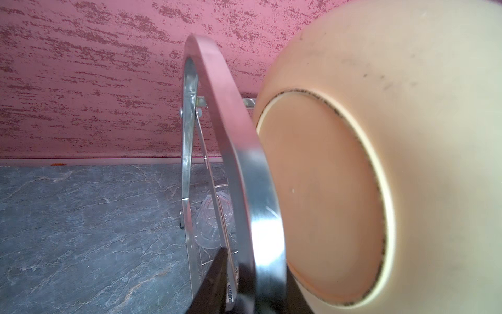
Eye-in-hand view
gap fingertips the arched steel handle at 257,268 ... 4.4 centimeters.
